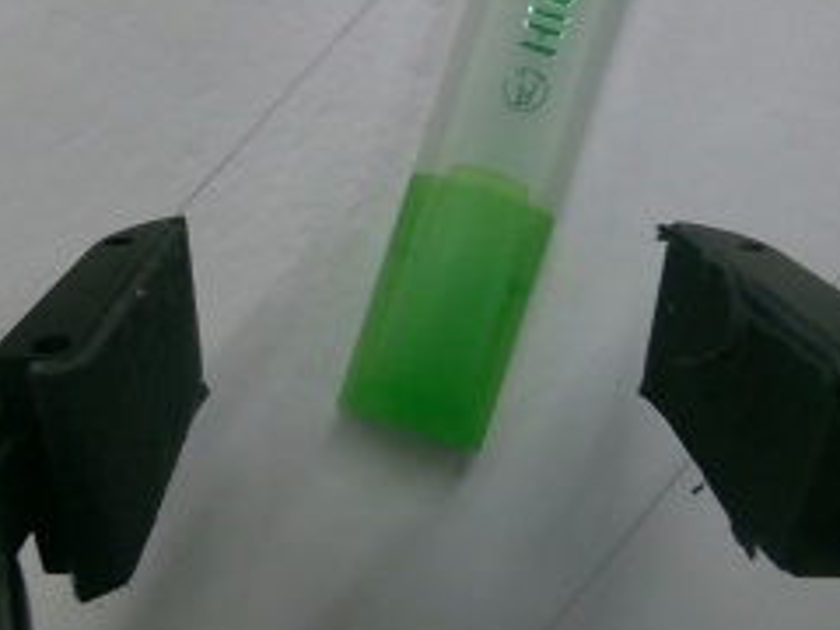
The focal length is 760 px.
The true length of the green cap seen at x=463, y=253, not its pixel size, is 4.1 centimetres.
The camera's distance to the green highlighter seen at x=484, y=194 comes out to 11.7 centimetres.
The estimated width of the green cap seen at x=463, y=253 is 2.4 centimetres.
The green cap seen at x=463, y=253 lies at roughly 11.7 centimetres from the camera.
